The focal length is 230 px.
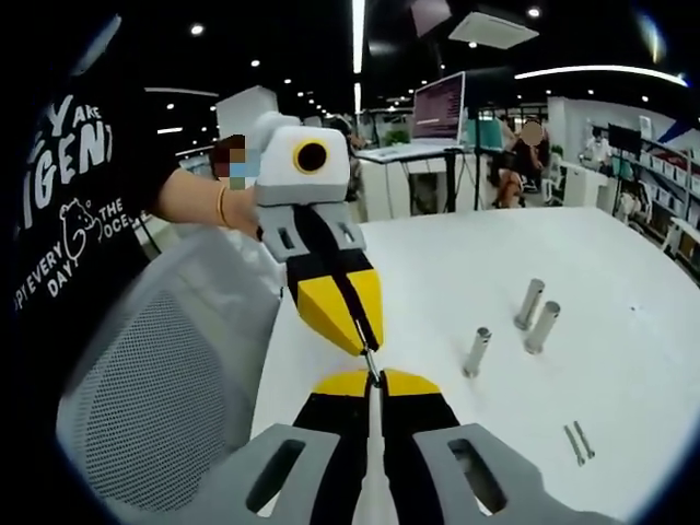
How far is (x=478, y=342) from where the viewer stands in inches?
6.85

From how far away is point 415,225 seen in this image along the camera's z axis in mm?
536

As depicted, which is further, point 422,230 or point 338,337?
point 422,230

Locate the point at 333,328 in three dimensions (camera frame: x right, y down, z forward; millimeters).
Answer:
(-16, 31, 112)

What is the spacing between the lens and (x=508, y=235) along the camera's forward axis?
0.450 m

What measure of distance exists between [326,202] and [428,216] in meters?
0.452

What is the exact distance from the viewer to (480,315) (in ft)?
0.886

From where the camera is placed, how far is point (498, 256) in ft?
1.256

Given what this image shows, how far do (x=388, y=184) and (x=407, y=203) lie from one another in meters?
0.251

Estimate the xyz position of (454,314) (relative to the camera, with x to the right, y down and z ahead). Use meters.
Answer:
(0.115, 0.061, 0.280)

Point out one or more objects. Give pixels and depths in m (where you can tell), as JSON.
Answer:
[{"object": "thin cotter pin", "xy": [366, 352], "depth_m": 0.112}, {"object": "office chair", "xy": [164, 361]}]

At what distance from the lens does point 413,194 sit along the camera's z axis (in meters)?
2.227

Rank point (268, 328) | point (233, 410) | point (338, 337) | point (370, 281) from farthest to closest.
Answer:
point (268, 328), point (233, 410), point (370, 281), point (338, 337)

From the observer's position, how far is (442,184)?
6.785ft

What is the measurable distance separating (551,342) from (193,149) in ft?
18.947

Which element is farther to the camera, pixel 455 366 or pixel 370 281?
pixel 455 366

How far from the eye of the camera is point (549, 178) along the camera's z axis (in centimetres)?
182.6

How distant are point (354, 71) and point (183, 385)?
4.854 m
